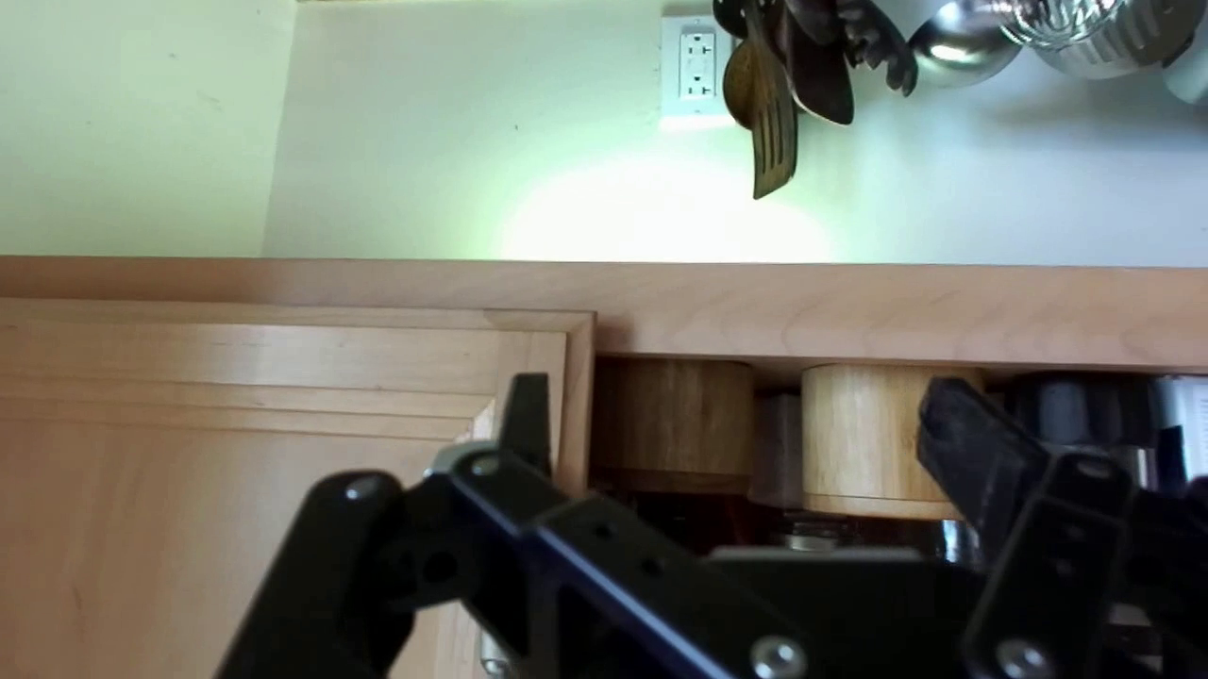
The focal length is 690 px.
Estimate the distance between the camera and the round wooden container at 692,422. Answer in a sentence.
The camera is 321 millimetres from the round wooden container at 692,422.

